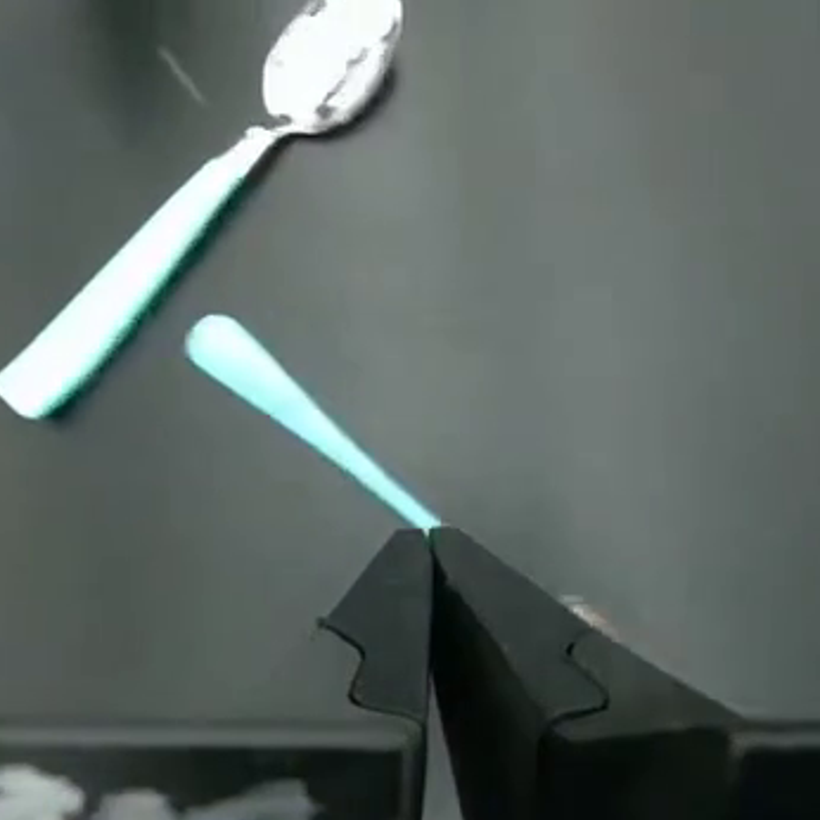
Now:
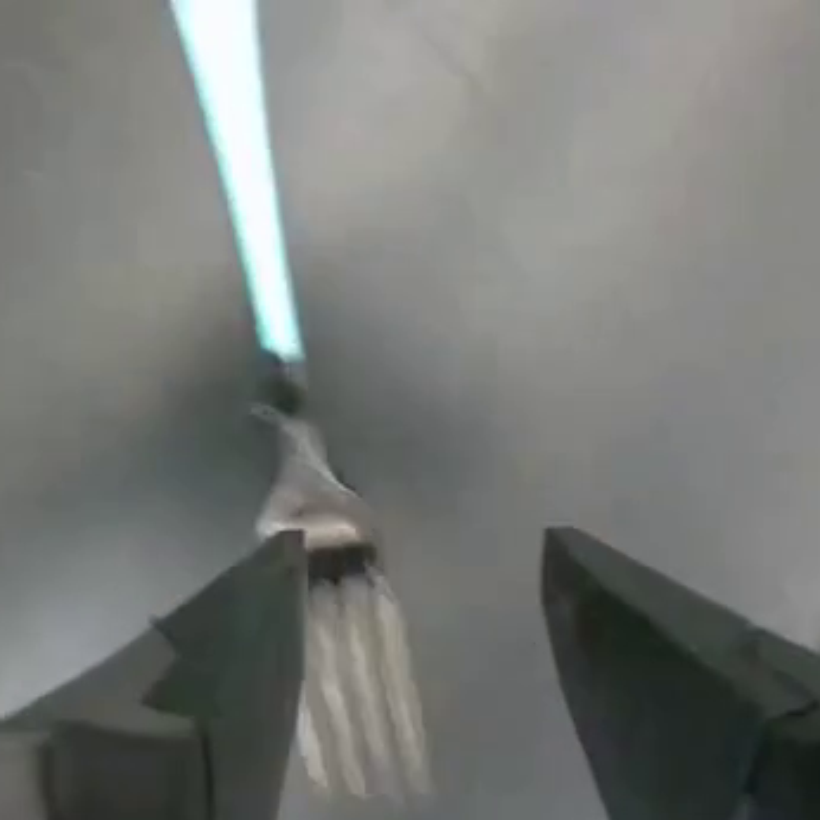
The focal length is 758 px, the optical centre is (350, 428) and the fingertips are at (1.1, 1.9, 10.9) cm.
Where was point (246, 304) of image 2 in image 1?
[387, 506]
